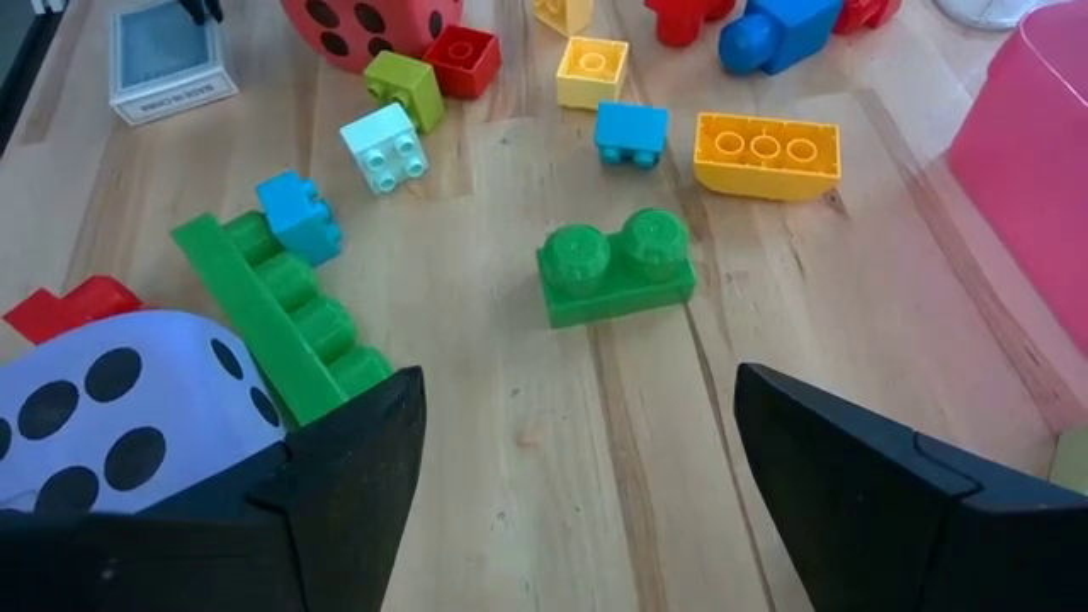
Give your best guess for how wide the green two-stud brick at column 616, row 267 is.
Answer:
0.036 m.
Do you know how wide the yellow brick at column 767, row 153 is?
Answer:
0.037 m.
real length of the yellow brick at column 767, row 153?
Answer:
0.065 m.
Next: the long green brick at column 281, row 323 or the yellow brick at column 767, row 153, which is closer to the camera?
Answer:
The long green brick.
